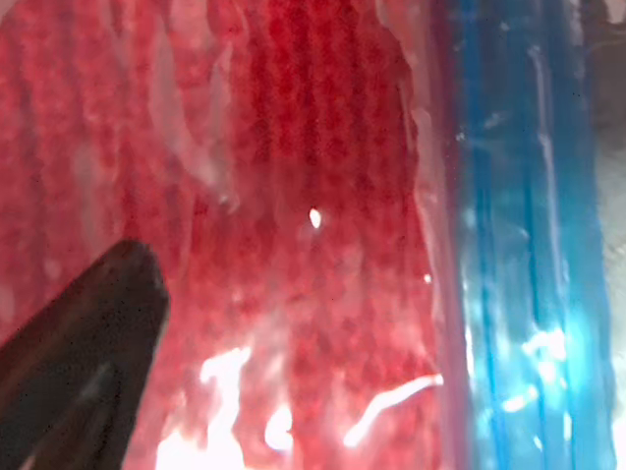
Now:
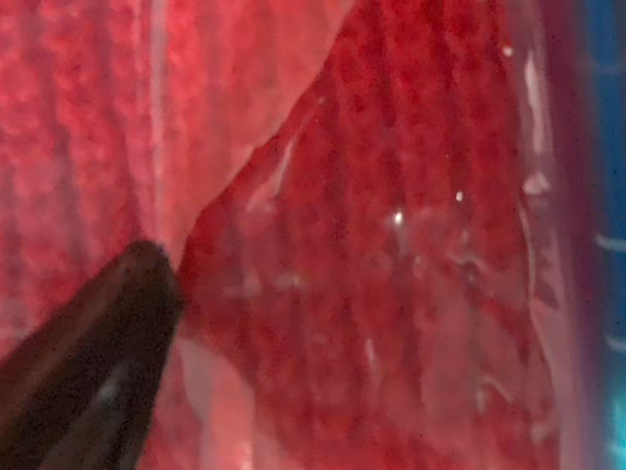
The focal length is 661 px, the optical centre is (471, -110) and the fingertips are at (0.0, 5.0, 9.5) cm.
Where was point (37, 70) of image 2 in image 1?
[6, 36]
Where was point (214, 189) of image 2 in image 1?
[161, 128]
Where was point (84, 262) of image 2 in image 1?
[42, 196]
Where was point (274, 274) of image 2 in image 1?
[208, 194]
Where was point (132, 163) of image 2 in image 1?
[86, 112]
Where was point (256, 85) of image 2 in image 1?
[200, 44]
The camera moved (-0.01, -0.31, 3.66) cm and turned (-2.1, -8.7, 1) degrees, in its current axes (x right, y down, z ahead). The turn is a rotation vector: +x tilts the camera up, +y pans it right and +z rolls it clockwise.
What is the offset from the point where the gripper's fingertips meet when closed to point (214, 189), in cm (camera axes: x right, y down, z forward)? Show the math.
In image 1: (161, 128)
Lens distortion: small
Corrected for the turn = (161, 128) rotated by (2.1, 8.7, -1) degrees = (283, 93)
Disparity in y = 93 - 189 = -96 px
Pixels from centre = 93 - (-110) = 203 px
Depth = (focal length * move down - pixels from centre * move ahead) / disparity = (661 * (-0.31) - 203 * 3.66) / (-96) = (-204.91 - 742.98) / (-96) = -947.89 / (-96) = 9.9 cm
Right of the camera ~ -3.8 cm
Down from the camera ~ 4.2 cm
Offset = (right, down, depth) - fingertips = (-3.8, 4.2, 9.9) - (0.0, 5.0, 9.5) = (-3.8, -0.8, 0.4) cm
Would closing now pinch that exact spot? maybe
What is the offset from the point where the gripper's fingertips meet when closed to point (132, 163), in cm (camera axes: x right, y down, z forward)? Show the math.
In image 1: (86, 112)
Lens distortion: small
Corrected for the turn = (86, 112) rotated by (2.1, 8.7, -1) degrees = (217, 76)
Disparity in y = 76 - 163 = -87 px
Pixels from centre = 76 - (-110) = 186 px
Depth = (focal length * move down - pixels from centre * move ahead) / disparity = (661 * (-0.31) - 186 * 3.66) / (-87) = (-204.91 - 680.76) / (-87) = -885.67 / (-87) = 10.2 cm
Right of the camera ~ -5.2 cm
Down from the camera ~ 3.9 cm
Offset = (right, down, depth) - fingertips = (-5.2, 3.9, 10.2) - (0.0, 5.0, 9.5) = (-5.2, -1.1, 0.7) cm
Would closing now pinch that exact spot? no
